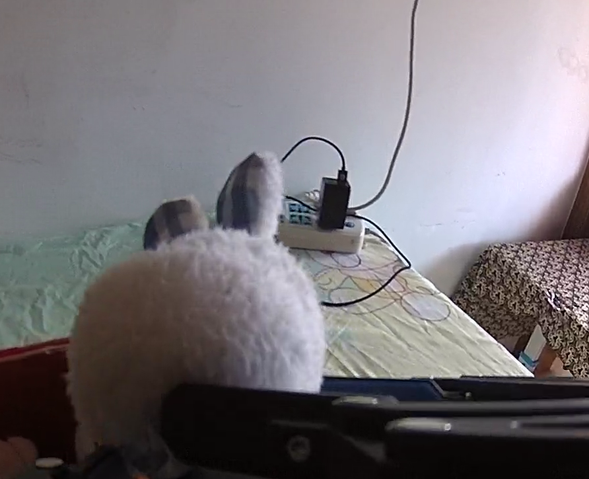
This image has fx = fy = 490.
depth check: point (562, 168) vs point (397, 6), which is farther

Point (562, 168)

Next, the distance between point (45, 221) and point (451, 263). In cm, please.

Approx. 90.9 centimetres

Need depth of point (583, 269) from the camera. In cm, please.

Approx. 111.8 centimetres

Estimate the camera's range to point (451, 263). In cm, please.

Approx. 116.6 centimetres

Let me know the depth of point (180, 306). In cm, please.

Approx. 10.3 centimetres

